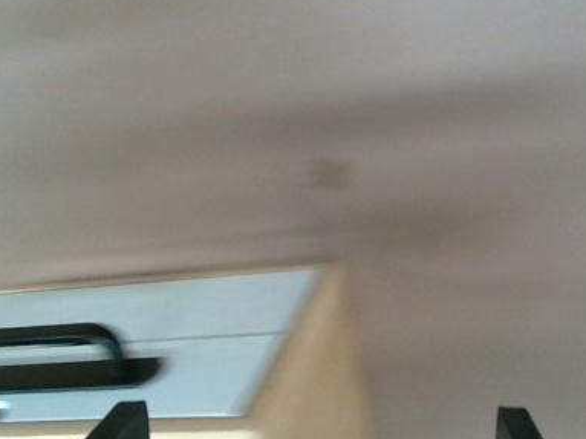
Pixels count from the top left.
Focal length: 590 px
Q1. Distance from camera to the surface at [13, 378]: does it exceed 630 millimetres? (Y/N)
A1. N

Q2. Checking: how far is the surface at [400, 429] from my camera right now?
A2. approximately 512 millimetres

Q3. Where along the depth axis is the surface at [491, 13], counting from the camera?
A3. approximately 378 millimetres

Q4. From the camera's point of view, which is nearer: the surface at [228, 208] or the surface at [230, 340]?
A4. the surface at [230, 340]

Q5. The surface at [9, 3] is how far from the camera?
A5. approximately 469 millimetres

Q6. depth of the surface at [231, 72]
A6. approximately 441 millimetres

